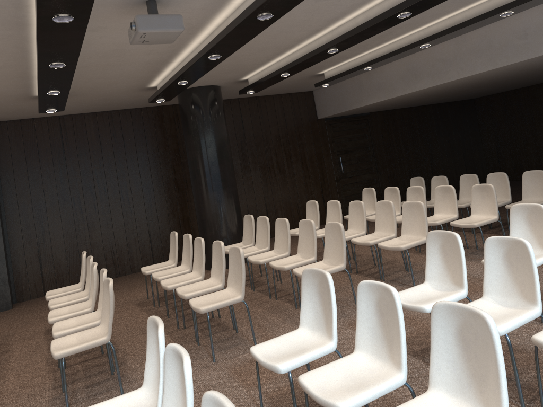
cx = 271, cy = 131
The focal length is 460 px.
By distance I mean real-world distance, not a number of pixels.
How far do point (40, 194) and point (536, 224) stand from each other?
25.3ft

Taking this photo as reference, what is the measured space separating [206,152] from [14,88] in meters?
3.10

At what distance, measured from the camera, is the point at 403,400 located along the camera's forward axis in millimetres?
3042

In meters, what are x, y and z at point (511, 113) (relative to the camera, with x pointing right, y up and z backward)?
(6.51, 0.50, -12.57)

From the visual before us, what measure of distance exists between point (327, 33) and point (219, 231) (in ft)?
12.9

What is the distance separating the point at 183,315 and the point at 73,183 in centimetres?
446

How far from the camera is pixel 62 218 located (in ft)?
27.6

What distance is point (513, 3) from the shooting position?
5.20m

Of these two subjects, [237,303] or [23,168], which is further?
[23,168]

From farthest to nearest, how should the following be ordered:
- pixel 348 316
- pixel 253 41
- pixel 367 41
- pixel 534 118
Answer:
pixel 534 118 > pixel 367 41 > pixel 253 41 > pixel 348 316

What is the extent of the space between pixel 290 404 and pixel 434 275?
1.53 meters

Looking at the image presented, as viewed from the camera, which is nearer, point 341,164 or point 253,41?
point 253,41

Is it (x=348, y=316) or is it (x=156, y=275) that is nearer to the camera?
(x=348, y=316)

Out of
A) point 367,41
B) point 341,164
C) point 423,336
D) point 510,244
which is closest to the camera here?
point 510,244

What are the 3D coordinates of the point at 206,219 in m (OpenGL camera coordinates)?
(-1.12, -1.51, -7.95)

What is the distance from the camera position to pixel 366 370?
260 centimetres

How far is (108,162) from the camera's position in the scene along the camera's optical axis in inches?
350

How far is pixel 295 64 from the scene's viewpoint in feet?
21.0

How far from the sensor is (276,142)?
10544 mm

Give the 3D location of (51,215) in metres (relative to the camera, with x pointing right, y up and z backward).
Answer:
(-3.95, -1.50, -8.34)

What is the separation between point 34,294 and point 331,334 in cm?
695

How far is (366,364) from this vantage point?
2.65 metres

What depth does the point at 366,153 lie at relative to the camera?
1166cm
